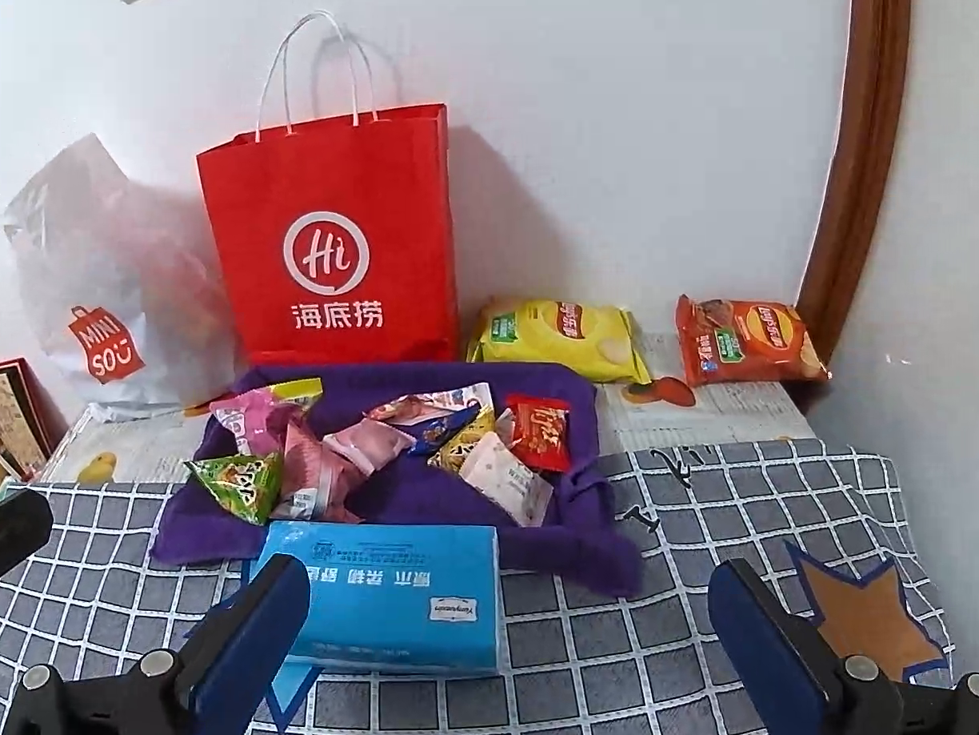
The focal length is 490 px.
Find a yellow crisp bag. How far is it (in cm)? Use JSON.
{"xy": [565, 337], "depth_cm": 50.6}
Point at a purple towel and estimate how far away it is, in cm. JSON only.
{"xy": [372, 502], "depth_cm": 38.2}
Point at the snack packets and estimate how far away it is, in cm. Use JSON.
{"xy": [372, 450], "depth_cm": 39.3}
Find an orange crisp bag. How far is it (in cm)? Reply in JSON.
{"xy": [744, 341], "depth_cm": 51.8}
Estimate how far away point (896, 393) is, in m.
0.444
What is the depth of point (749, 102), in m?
0.409
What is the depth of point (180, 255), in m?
0.411
